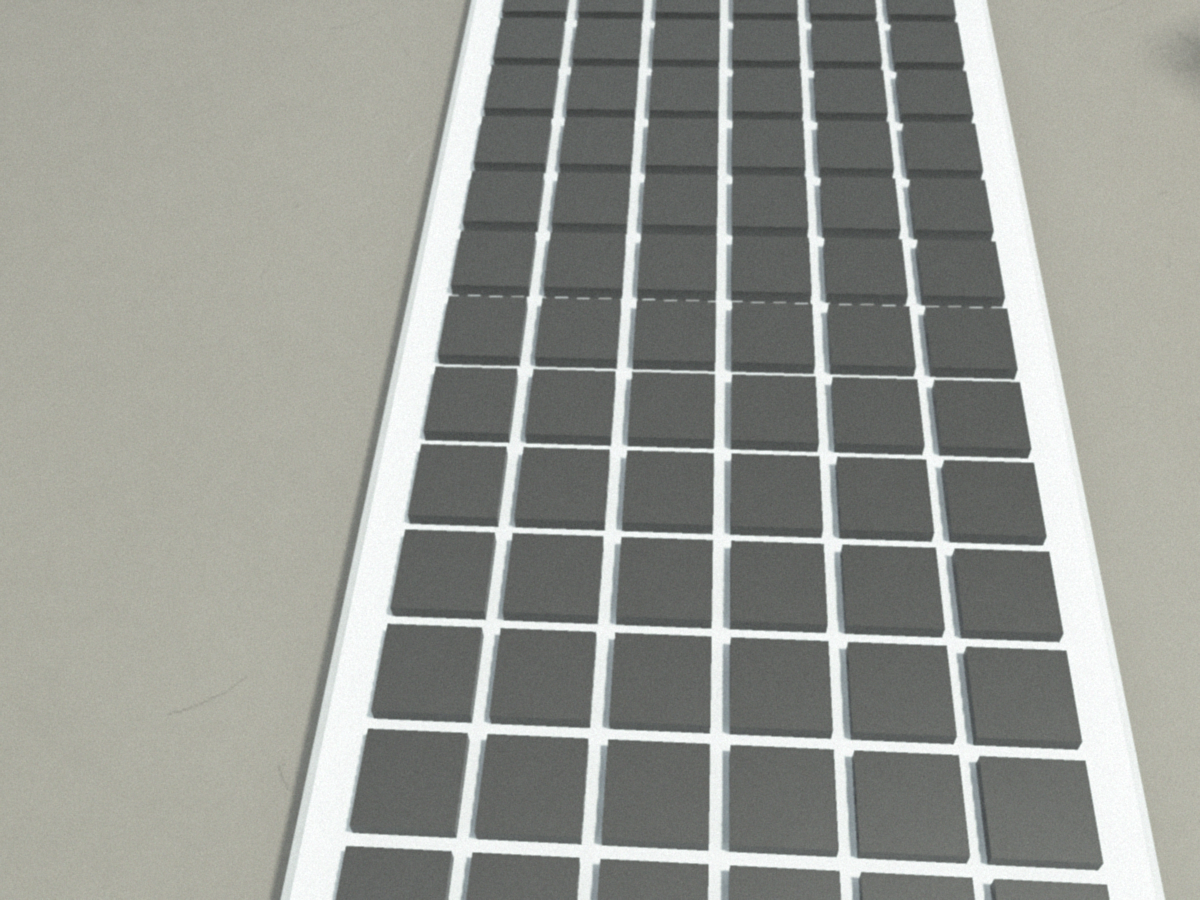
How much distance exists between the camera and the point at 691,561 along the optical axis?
22.4 cm

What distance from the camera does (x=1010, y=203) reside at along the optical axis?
28.0 cm

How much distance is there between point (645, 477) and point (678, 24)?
137 mm

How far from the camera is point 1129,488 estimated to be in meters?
0.251

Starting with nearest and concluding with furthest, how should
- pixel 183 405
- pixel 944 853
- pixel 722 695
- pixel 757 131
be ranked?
pixel 944 853, pixel 722 695, pixel 183 405, pixel 757 131

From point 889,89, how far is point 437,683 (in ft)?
0.590

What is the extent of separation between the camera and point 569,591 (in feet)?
0.725

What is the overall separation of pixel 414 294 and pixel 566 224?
3.6cm

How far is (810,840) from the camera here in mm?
193

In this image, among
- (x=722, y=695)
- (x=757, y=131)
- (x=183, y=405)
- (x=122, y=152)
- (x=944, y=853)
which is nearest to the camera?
(x=944, y=853)

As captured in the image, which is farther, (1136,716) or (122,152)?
(122,152)

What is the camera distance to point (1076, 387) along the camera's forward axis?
0.266 metres

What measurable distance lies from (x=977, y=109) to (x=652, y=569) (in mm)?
147

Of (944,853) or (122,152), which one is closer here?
(944,853)

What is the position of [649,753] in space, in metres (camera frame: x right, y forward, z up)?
(0.008, 0.202, -0.047)

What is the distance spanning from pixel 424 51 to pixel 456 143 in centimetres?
5.8

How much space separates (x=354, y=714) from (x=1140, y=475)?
0.154m

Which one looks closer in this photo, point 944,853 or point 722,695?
point 944,853

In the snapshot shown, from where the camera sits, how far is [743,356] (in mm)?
252

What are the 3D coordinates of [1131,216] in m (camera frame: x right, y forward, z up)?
(0.120, 0.296, 0.053)

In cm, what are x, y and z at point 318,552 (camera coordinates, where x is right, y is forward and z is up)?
(-5.3, 24.8, -1.9)

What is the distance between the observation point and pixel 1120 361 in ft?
0.887

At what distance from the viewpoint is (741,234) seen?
0.905ft
